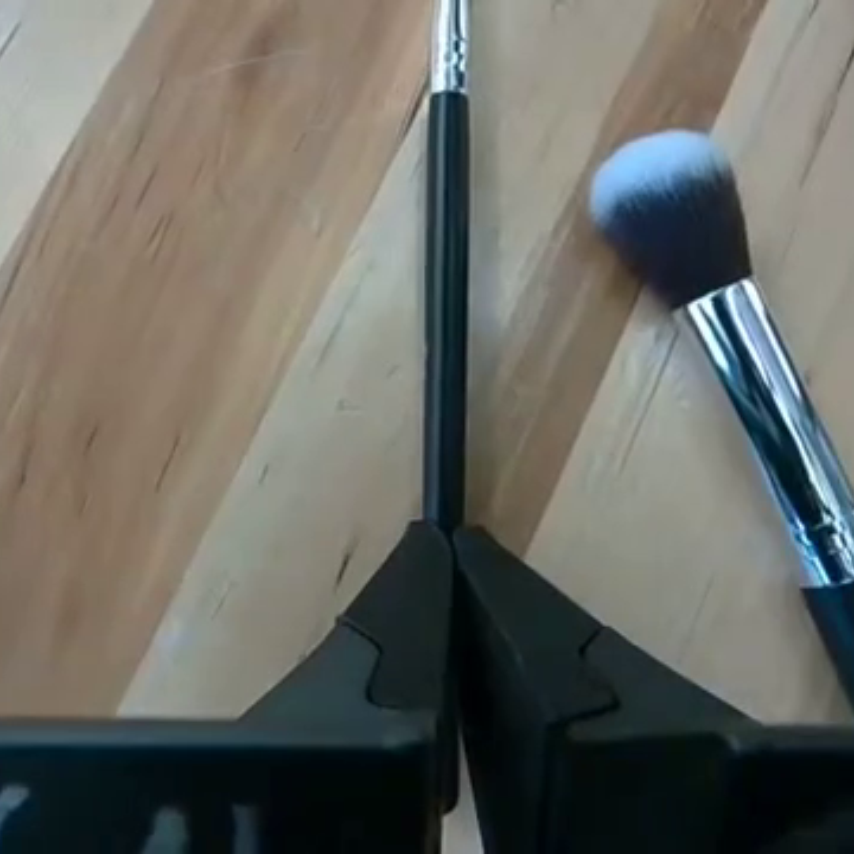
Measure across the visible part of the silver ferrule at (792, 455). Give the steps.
Real size: about 4.0 cm
Endpoints: (720, 289), (848, 583)
Size in the image = sqrt((848 - 720)^2 + (583 - 289)^2) = 321 px
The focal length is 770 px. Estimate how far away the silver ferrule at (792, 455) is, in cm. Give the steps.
Distance from the camera = focal length * real size / size in the image = 770 * 4.0 / 321 = 9.6 cm
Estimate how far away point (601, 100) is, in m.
0.098
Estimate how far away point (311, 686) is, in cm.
6.2
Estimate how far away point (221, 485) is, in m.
0.093
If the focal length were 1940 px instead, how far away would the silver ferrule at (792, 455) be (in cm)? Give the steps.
Distance from the camera = focal length * real size / size in the image = 1940 * 4.0 / 321 = 24.2 cm
